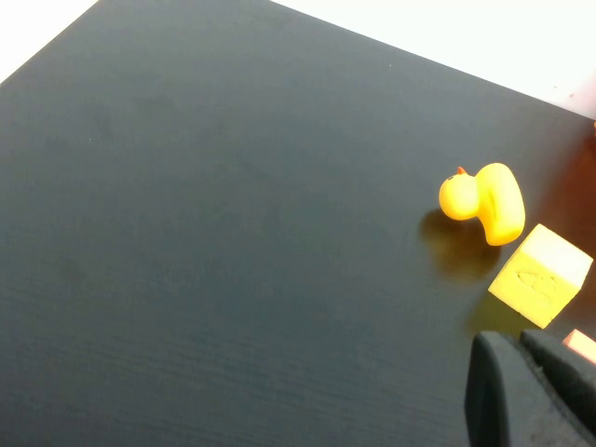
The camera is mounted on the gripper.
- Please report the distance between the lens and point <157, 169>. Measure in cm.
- Around 32.1 centimeters.
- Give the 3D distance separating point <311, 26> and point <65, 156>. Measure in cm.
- Best guess: 31.0 centimeters.
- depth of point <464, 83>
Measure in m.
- Its depth is about 0.550 meters.
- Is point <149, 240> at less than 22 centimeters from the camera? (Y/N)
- N
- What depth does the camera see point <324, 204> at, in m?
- 0.344 meters, roughly.
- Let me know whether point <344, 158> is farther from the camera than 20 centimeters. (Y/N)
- Y
